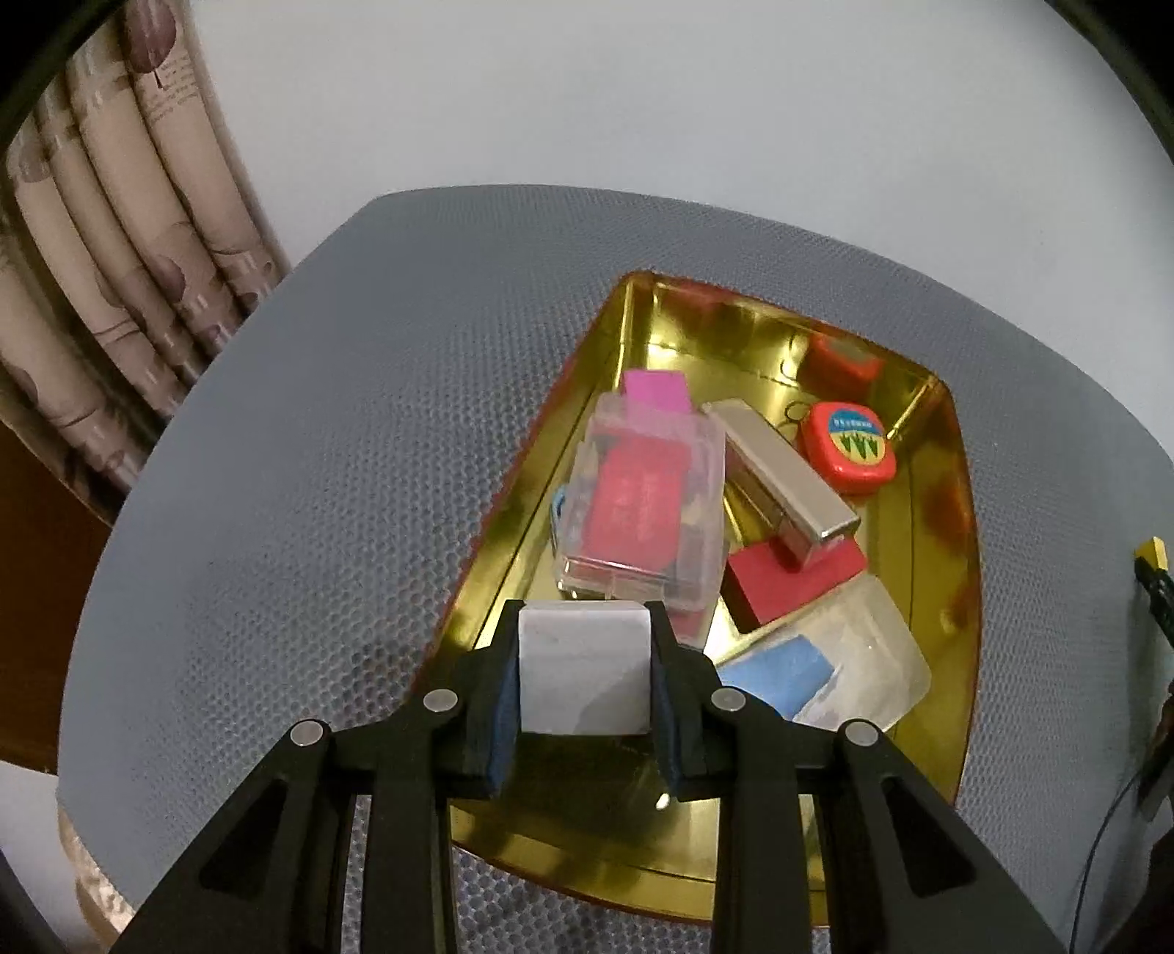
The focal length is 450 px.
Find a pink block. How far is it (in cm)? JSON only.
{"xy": [658, 388], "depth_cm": 19.6}
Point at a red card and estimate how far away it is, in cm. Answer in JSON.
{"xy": [642, 505], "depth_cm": 14.8}
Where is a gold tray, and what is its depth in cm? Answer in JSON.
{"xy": [946, 470], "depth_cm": 15.3}
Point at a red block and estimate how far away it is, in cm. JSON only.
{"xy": [795, 579], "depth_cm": 15.1}
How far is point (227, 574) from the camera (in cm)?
17.7
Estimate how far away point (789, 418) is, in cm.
20.5
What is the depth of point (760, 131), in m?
0.258
